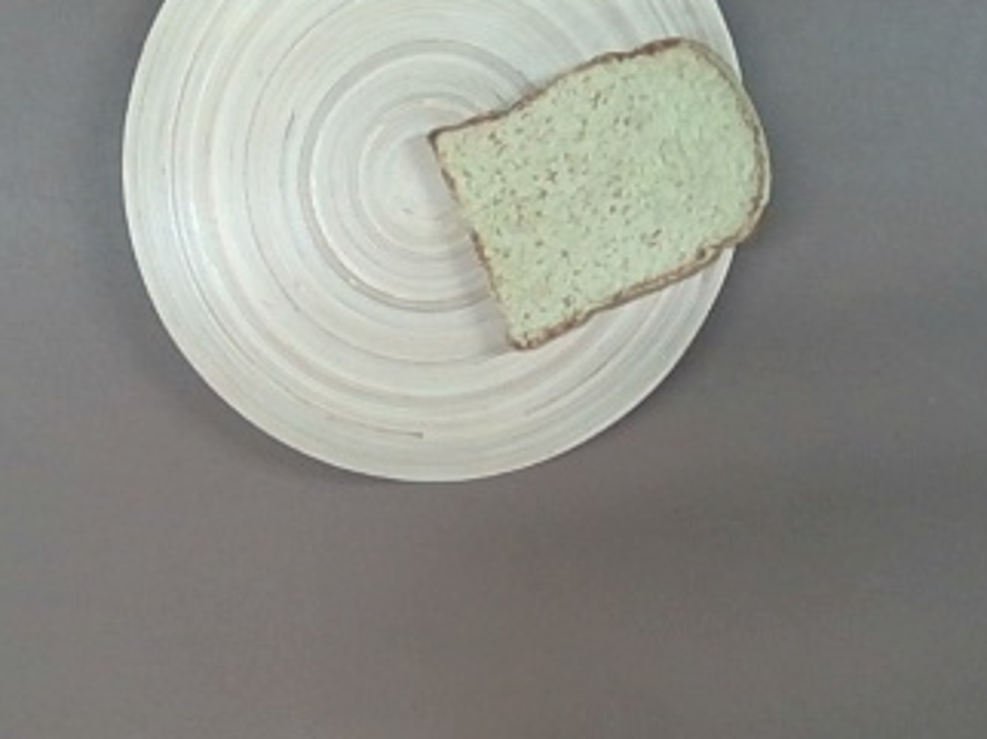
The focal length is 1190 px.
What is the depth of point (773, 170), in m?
0.611
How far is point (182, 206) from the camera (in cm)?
59.5
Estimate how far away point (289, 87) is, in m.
0.592
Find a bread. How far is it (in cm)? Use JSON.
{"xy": [602, 188], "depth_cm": 56.9}
